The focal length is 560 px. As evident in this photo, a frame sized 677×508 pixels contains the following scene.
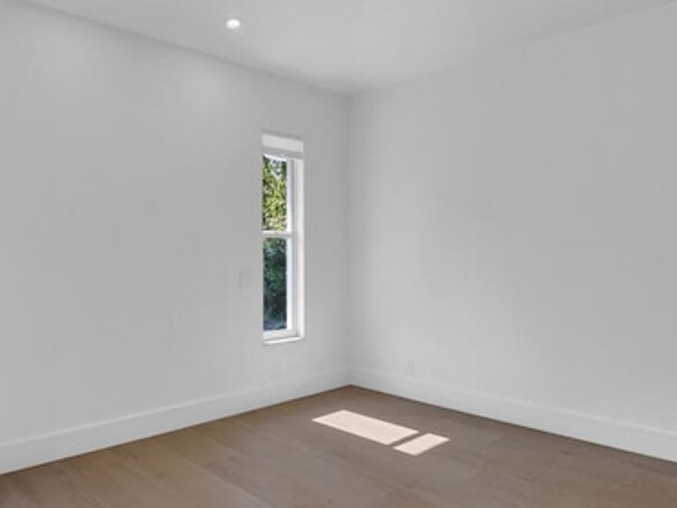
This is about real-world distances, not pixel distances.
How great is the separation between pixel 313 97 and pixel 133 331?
272cm

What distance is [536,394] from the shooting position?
4.29 metres

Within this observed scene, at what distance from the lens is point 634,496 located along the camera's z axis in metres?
3.15

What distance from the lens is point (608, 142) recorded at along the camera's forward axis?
3.93 m

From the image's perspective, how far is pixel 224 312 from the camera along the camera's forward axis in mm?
4456

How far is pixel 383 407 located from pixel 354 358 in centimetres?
83

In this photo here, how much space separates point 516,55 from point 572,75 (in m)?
0.50

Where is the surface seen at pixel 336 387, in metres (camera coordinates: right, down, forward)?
(-0.03, 1.29, 5.41)

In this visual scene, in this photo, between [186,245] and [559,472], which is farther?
[186,245]

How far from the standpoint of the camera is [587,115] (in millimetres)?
4030

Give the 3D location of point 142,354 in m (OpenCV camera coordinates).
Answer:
(-1.41, 0.72, 3.91)

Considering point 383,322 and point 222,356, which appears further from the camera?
point 383,322

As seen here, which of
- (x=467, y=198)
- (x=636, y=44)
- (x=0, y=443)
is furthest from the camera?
(x=467, y=198)

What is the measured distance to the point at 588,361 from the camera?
13.2 feet

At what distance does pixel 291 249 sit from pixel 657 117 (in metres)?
3.03

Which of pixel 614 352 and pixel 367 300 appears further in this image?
pixel 367 300

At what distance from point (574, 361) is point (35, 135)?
3.96 m

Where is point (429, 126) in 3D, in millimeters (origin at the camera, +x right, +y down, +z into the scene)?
(784, -1126, 4946)

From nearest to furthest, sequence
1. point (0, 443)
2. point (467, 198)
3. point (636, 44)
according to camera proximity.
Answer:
1. point (0, 443)
2. point (636, 44)
3. point (467, 198)

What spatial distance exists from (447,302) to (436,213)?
774mm

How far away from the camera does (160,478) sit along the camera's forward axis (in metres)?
3.24

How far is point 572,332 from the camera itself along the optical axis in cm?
410

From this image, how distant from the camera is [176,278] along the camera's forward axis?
413 centimetres
